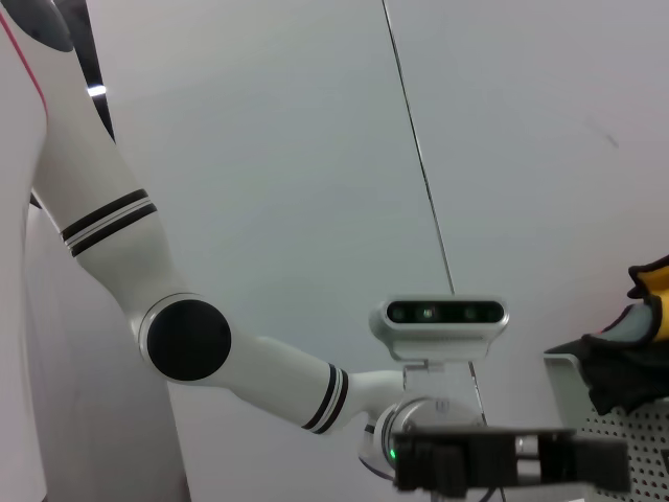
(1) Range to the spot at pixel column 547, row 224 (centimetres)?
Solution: About 78.4 cm.
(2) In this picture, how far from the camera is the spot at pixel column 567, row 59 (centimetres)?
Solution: About 78.4 cm.
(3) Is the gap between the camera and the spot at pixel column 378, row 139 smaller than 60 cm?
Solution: No.
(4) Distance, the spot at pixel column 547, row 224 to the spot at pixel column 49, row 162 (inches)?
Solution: About 22.5 in.
